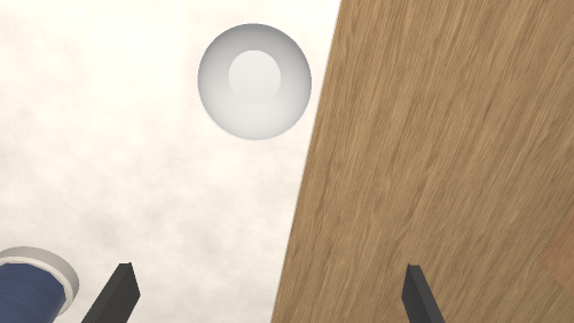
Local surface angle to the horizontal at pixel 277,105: 47°
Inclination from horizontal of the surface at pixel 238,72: 0°
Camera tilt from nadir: 23°
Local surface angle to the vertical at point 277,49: 42°
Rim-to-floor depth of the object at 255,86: 35 millimeters
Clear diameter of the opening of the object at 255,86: 91 millimeters
